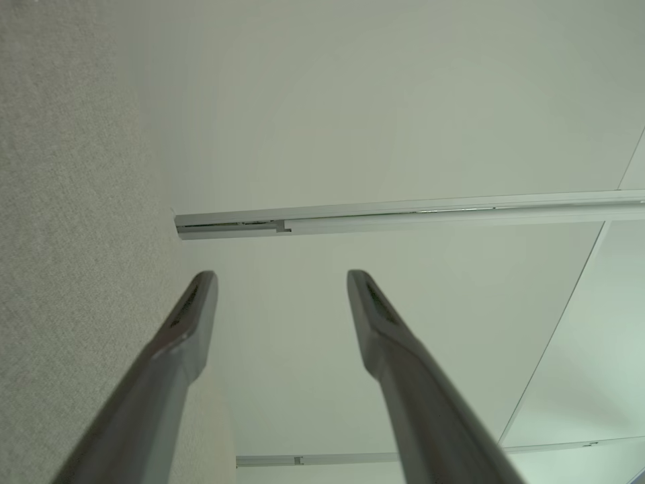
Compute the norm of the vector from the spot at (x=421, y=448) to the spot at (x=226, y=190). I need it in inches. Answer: 27.9
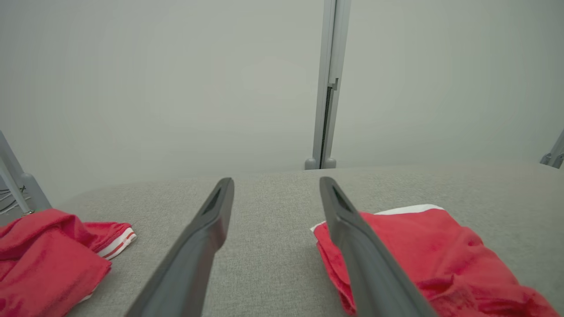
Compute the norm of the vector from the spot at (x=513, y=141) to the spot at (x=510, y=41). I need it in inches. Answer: 15.5
